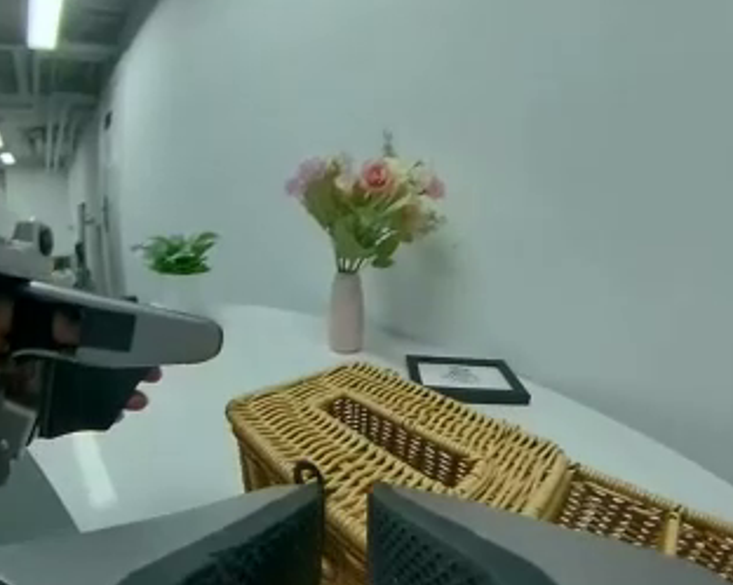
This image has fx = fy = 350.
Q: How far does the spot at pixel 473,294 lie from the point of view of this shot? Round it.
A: roughly 57cm
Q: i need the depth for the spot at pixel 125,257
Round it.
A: roughly 224cm
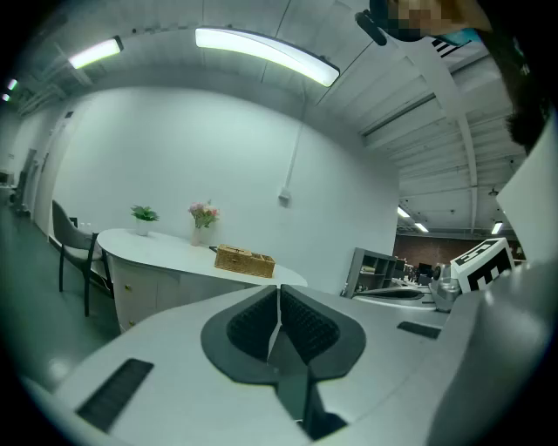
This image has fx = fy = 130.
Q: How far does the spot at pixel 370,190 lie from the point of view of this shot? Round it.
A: roughly 166cm
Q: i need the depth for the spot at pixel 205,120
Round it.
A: roughly 98cm
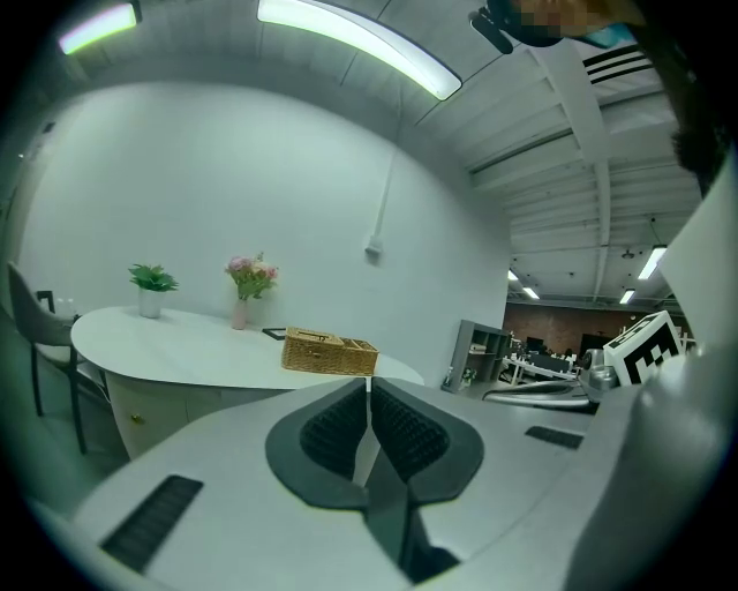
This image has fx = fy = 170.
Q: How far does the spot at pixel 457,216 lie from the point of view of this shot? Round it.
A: roughly 151cm
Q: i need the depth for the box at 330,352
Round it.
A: roughly 52cm
